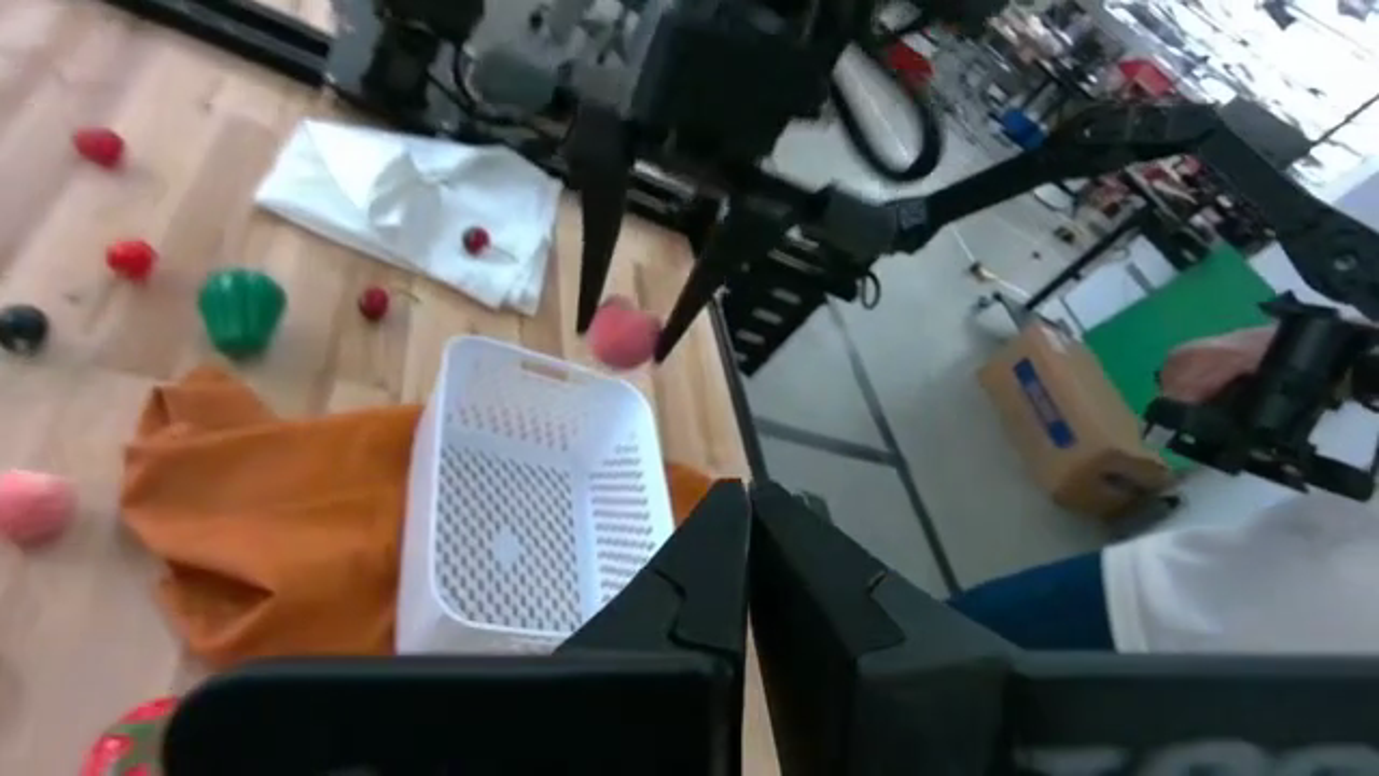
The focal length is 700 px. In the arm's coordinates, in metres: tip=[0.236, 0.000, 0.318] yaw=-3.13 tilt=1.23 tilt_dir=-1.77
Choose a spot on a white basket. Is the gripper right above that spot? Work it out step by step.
White basket: at (539, 499)
Spot straight below the gripper: below the picture
Error right in the picture ≈ 0.052 m
Error up in the picture ≈ 0.247 m
Picture right, in the arm's axes = (cos(yaw), sin(yaw)) = (cos(-3.13), sin(-3.13)) = (-1.000, -0.012)
Picture up, in the arm's axes = (-sin(yaw), cos(yaw)) = (0.012, -1.000)
Move = error right × picture right + error up × picture up = 0.052 × (-1.000, -0.012) + 0.247 × (0.012, -1.000) = (-0.049, -0.248) m
Target = tip + move = (0.236, 0.000) + (-0.049, -0.248) = (0.187, -0.248) m
Distance to move = √((-0.049)² + (-0.248)²) = 0.253 m
Lined up (within 0.02 m)? 0.253 ≥ 0.02, so no
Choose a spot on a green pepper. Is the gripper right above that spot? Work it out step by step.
Green pepper: at (242, 300)
Spot straight below the gripper: below the picture
Error right in the picture ≈ -0.169 m
Error up in the picture ≈ 0.287 m
Picture right, in the arm's axes = (cos(yaw), sin(yaw)) = (cos(-3.13), sin(-3.13)) = (-1.000, -0.012)
Picture up, in the arm's axes = (-sin(yaw), cos(yaw)) = (0.012, -1.000)
Move = error right × picture right + error up × picture up = -0.169 × (-1.000, -0.012) + 0.287 × (0.012, -1.000) = (0.172, -0.285) m
Target = tip + move = (0.236, 0.000) + (0.172, -0.285) = (0.408, -0.285) m
Distance to move = √(0.172² + (-0.285)²) = 0.333 m
Lined up (within 0.02 m)? 0.333 ≥ 0.02, so no
